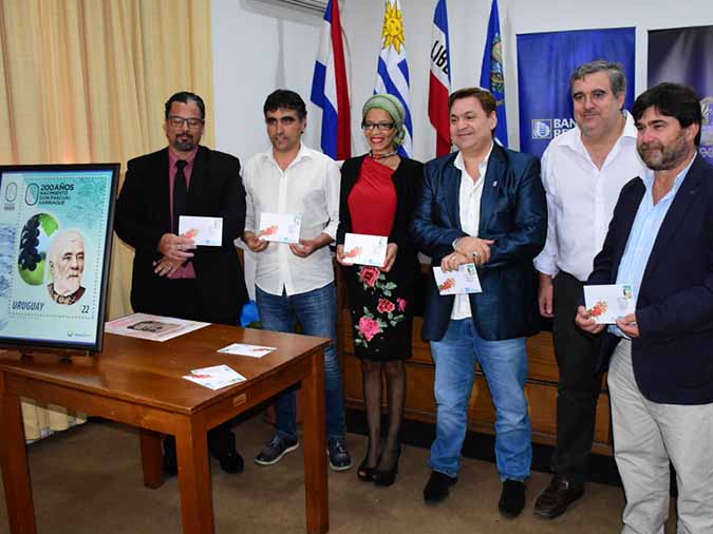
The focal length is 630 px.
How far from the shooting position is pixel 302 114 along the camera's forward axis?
286 centimetres

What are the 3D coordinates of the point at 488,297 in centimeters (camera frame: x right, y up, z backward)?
(51, -12, -246)

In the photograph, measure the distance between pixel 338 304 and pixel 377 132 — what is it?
1.13 meters

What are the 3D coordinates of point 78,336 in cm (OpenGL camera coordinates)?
(-91, -23, -208)

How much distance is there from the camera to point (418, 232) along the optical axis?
2.54 meters

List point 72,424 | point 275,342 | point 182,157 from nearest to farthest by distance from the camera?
point 275,342 → point 182,157 → point 72,424

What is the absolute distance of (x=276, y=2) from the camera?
468 centimetres

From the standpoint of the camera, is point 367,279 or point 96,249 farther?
point 367,279

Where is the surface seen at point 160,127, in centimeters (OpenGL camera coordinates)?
(-117, 83, -379)

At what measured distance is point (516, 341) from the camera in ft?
8.23

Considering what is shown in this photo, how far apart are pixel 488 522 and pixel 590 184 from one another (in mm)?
1386

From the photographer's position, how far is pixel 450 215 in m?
2.52

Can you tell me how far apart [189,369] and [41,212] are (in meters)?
0.76

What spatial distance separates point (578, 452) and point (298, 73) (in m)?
3.64

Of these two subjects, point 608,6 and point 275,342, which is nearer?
point 275,342

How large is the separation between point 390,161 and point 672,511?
72.2 inches

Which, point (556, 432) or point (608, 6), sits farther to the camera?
point (608, 6)

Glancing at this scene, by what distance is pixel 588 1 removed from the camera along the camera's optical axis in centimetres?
464

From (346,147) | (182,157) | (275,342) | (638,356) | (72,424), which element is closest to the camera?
(638,356)

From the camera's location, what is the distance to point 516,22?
489 cm

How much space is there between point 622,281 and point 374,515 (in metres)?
1.38

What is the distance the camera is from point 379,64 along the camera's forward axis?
14.6 ft

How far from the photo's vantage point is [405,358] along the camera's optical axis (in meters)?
2.71
